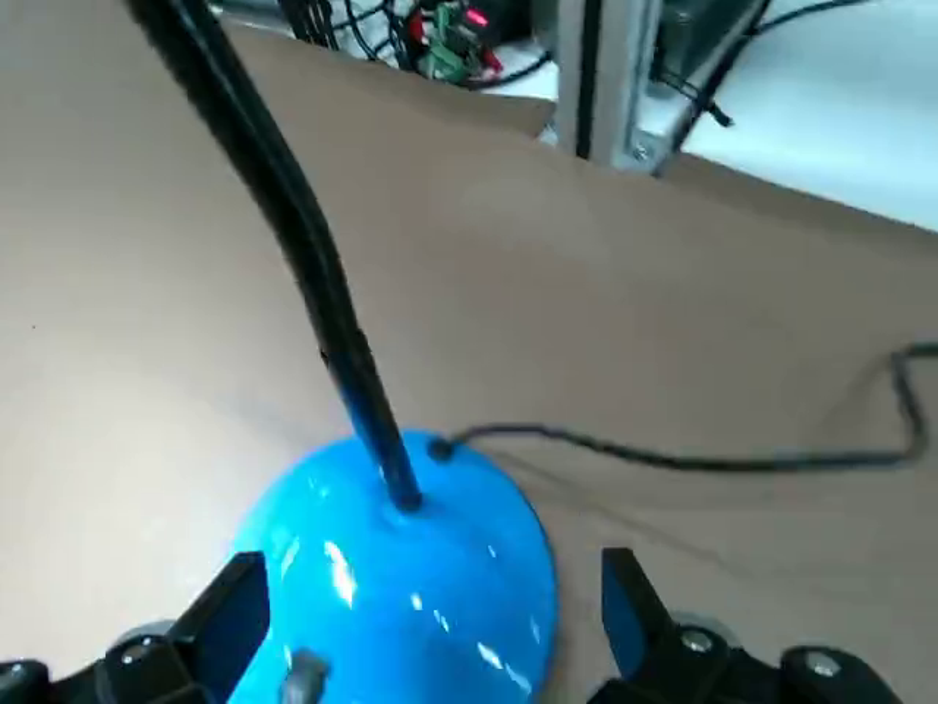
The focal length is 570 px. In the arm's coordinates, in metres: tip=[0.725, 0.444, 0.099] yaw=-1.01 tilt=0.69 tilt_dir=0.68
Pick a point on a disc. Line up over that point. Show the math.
Disc: at (403, 569)
Going straight down, the gripper lands at: (468, 599)
Offset right in the image ≈ -0.026 m
Offset up in the image ≈ 0.010 m
Image right, in the arm's axes = (cos(yaw), sin(yaw)) = (cos(-1.01), sin(-1.01)) = (0.532, -0.847)
Image up, in the arm's axes = (-sin(yaw), cos(yaw)) = (0.847, 0.532)
Move = offset right × image right + offset up × image up = -0.026 × (0.532, -0.847) + 0.010 × (0.847, 0.532) = (-0.005, 0.027) m
New position = tip + move = (0.725, 0.444) + (-0.005, 0.027) = (0.720, 0.471) m
Distance to move = √((-0.005)² + 0.027²) = 0.027 m
Already lined up (within 0.02 m)? 0.027 ≥ 0.02, so no
